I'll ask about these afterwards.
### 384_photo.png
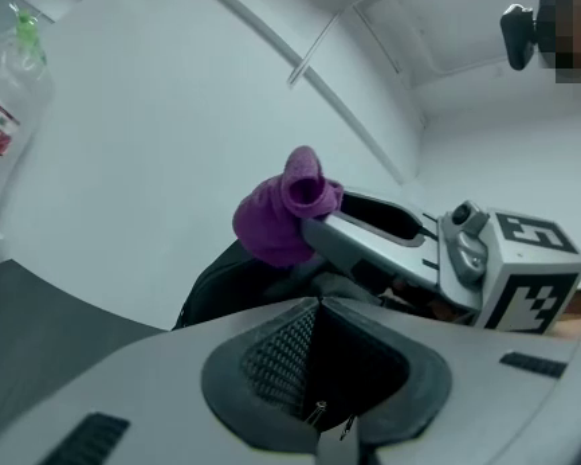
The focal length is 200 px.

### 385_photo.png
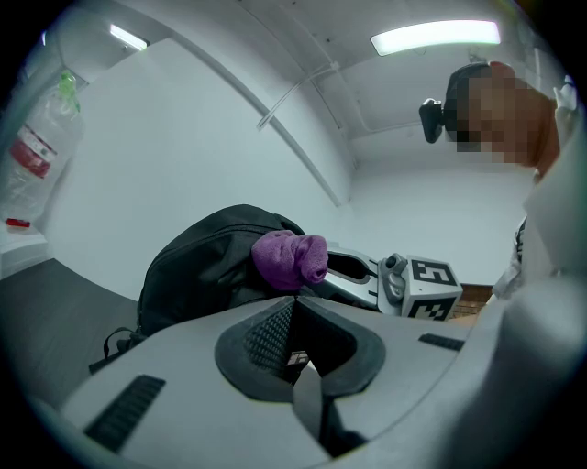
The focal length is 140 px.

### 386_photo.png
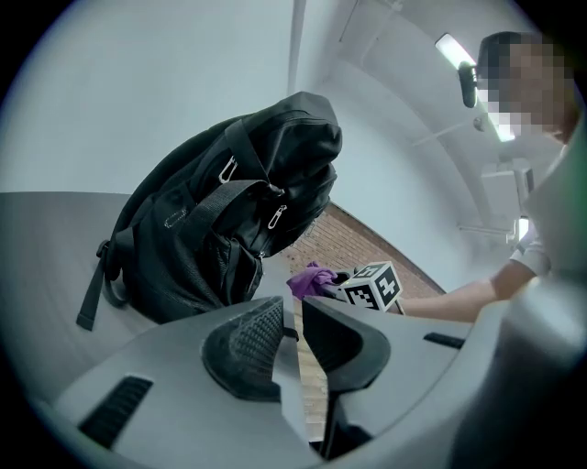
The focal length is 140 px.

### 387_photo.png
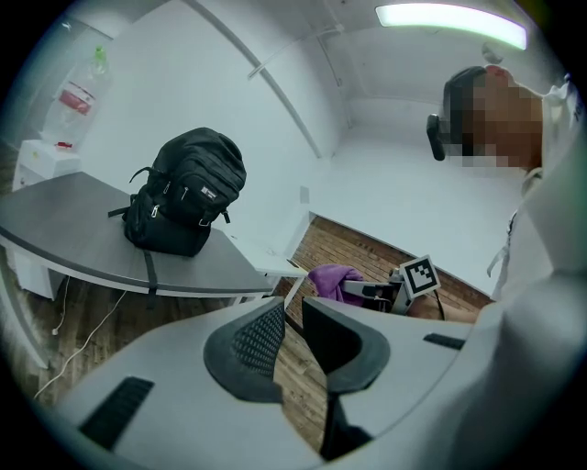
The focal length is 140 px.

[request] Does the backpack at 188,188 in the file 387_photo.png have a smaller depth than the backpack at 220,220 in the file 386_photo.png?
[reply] no
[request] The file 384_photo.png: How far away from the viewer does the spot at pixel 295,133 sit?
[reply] 936 mm
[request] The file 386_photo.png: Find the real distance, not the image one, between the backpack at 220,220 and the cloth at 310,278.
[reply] 253 mm
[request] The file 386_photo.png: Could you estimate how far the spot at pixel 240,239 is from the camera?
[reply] 204 mm
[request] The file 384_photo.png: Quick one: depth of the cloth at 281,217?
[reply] 145 mm
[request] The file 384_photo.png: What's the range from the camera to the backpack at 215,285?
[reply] 234 mm
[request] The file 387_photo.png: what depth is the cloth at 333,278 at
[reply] 265 mm
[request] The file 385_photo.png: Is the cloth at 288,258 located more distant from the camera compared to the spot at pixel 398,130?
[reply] no
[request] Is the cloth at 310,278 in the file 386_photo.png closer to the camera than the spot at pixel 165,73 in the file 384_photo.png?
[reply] yes
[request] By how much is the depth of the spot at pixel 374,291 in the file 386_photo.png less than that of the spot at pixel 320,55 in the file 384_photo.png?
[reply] 731 mm
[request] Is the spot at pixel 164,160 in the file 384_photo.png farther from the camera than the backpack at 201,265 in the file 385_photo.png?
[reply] yes
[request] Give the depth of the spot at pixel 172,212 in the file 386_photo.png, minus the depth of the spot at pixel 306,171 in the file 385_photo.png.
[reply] -1097 mm
